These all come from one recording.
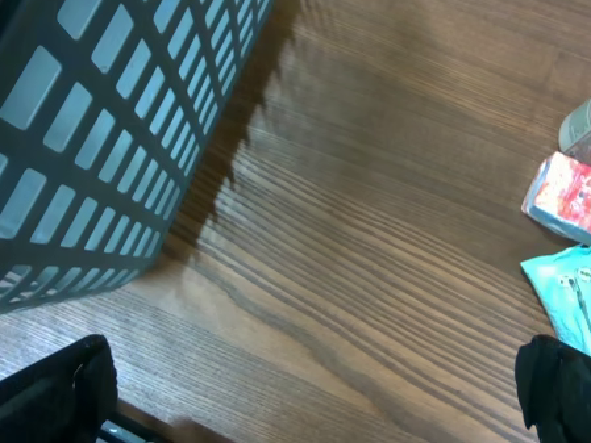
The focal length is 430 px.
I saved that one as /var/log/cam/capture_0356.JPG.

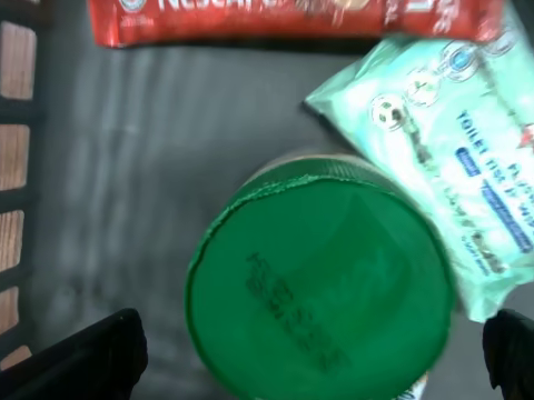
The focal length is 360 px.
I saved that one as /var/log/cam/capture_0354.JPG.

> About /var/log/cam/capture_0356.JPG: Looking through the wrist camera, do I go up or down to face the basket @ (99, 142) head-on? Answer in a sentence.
It's up.
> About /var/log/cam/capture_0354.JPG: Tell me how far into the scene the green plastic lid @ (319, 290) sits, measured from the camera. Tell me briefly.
3in or so.
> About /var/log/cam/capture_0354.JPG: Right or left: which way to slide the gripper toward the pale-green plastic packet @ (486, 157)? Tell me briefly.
Hmm, right.
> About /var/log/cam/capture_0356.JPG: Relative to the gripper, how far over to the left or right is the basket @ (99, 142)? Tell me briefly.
Looks like 4in left.
